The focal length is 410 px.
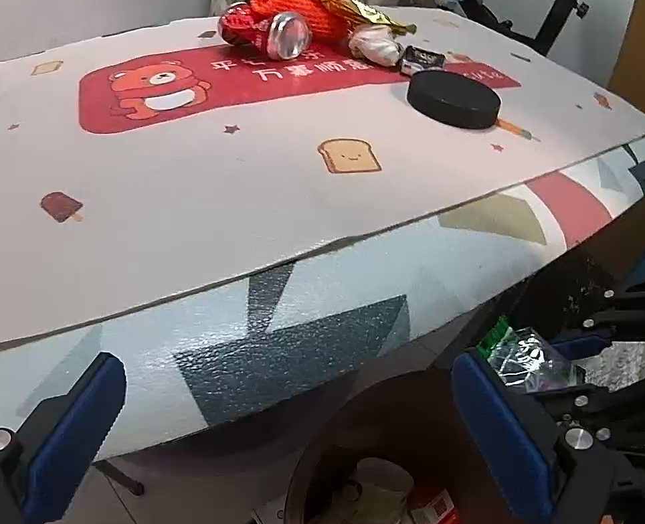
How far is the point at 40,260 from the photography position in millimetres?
195

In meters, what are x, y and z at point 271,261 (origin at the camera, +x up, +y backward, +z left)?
(0.000, -0.217, 0.027)

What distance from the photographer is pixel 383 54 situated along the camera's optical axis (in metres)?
0.406

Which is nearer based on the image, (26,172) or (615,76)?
(26,172)

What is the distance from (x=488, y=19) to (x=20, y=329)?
1.290 metres

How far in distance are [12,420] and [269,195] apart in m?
0.195

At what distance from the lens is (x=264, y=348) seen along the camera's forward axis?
0.187m

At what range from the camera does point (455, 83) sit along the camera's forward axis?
36.6 centimetres

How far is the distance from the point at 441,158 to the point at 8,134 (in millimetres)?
380

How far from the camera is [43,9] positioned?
2.542 feet

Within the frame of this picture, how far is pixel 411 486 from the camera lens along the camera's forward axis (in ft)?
1.351

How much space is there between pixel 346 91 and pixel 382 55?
0.279ft

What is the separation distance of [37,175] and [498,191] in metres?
0.344

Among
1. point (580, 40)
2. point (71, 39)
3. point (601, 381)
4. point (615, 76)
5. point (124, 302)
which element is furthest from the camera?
point (580, 40)

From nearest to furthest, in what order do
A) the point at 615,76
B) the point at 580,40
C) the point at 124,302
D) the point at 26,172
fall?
the point at 124,302
the point at 26,172
the point at 615,76
the point at 580,40

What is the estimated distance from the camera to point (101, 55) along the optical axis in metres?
0.419

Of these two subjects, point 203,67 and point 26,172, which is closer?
point 26,172

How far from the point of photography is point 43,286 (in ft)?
0.607

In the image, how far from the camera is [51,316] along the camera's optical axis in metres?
0.174

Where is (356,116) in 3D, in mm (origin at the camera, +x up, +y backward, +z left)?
(122, -334, -30)

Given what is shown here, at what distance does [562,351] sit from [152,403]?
23.4cm

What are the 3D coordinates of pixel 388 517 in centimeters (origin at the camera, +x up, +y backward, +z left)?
(-29.3, -40.3, -8.1)

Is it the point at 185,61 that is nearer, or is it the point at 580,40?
the point at 185,61
